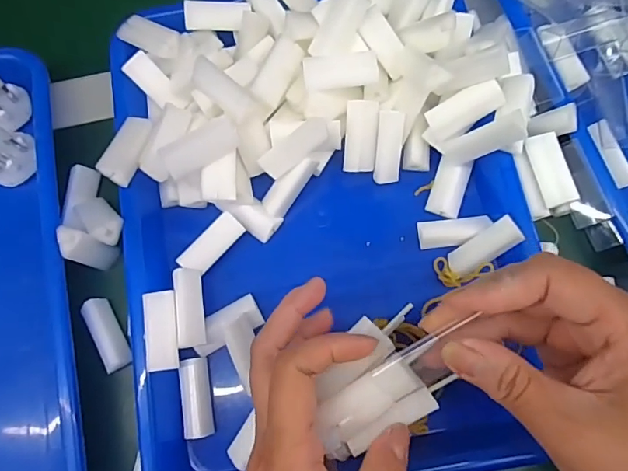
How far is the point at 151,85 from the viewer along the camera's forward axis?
1.042 ft

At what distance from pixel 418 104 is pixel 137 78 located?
0.611 ft

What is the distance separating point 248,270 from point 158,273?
2.24 inches

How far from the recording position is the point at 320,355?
196mm

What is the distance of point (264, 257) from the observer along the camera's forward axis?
31.3cm

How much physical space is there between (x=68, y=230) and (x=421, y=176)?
0.226 meters

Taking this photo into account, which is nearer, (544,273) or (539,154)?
(544,273)

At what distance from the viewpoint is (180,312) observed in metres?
0.278

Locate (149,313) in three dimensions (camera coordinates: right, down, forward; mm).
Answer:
(-97, 46, 276)

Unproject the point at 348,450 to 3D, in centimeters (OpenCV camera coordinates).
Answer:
(1.6, 9.7, 21.3)

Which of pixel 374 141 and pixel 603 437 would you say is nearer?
pixel 603 437

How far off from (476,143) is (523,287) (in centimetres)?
13.8

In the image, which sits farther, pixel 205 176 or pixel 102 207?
pixel 102 207

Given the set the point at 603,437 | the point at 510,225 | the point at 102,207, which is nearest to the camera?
the point at 603,437

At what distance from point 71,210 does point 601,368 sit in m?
0.306

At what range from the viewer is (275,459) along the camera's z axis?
18.2cm

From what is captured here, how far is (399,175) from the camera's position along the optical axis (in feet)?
1.033

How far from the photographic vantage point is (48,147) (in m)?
0.313

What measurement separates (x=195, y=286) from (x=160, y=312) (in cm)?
2.5

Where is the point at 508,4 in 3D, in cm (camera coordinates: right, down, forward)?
(13.3, -15.8, 32.2)

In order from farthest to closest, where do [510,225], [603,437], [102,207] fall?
[102,207] → [510,225] → [603,437]

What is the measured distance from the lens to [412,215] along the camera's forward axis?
313 millimetres

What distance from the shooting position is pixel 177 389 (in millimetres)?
287
